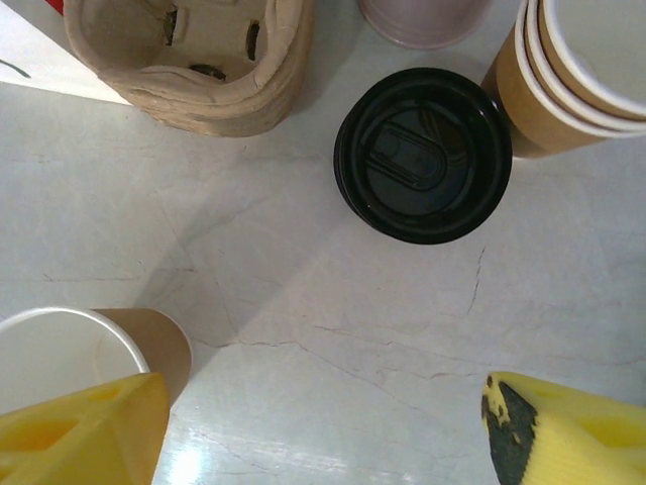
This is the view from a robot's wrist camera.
1. Say the depth of the black lids at <423, 154>. [inches] Return JSON.
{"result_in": 8.9}
2. Q: distance between the black lids at <423, 154> and the open cup at <61, 354> in inches? Return JSON.
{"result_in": 9.2}
3. Next, the distance between point <191, 135> and point <112, 143>. [inches] Return JSON.
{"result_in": 2.2}
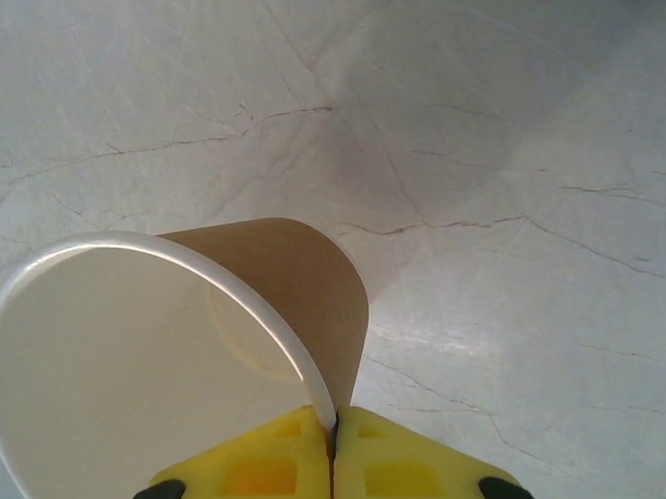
4. Say the depth of the unlidded kraft-brown paper cup at <295, 281>. [inches] Return JSON.
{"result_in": 4.1}
5. Q: distance between point <105, 403> and the unlidded kraft-brown paper cup at <295, 281> in inches? Return JSON.
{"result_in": 2.9}
6. Next, the distance between point <319, 440> and point <151, 335>. [inches] Return JSON.
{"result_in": 3.6}
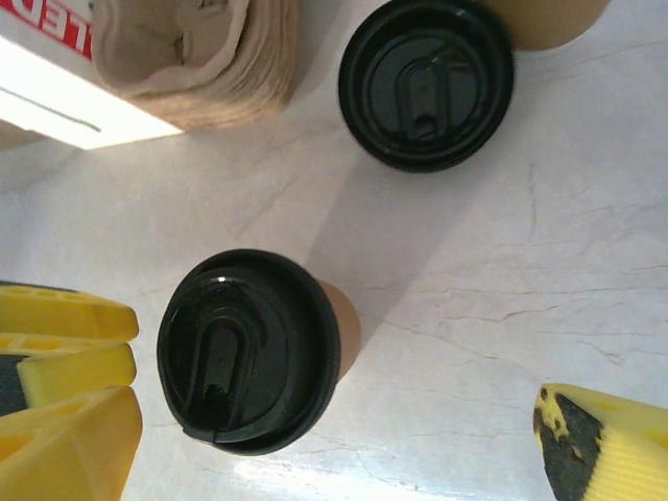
7. Say the depth of the loose black lid at <428, 84>. [inches] Return JSON.
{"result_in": 9.0}
8. Q: distance between point <597, 32> and the loose black lid at <428, 84> in inches? Return JSON.
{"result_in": 3.8}
9. Next, the distance between point <344, 312> and point <640, 28>. [inches] Return JSON.
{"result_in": 8.8}
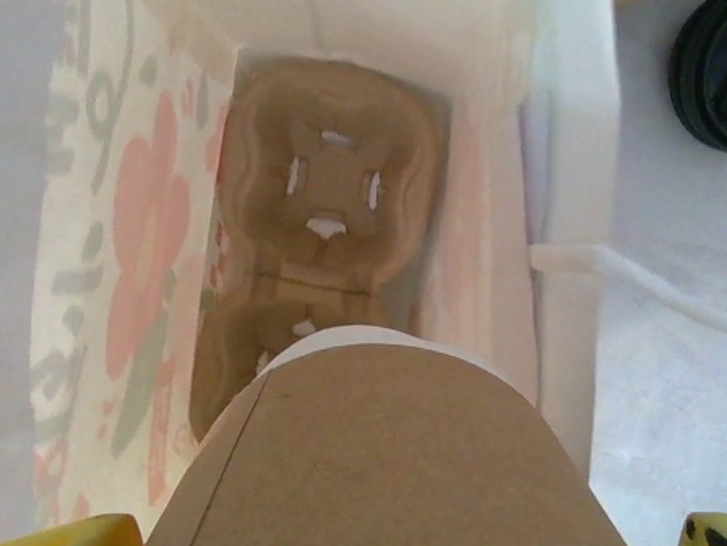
10. Say the depth of the brown pulp cup carrier at <318, 225>. [inches] Return JSON.
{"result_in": 13.2}
11. Q: distance between the kraft-brown paper cup at <393, 517> and the brown pulp cup carrier at <318, 225> in inches? Return JSON.
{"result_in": 10.8}
12. Next, the distance between point <417, 511> and point <314, 398>. [inches] Return JSON.
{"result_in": 1.0}
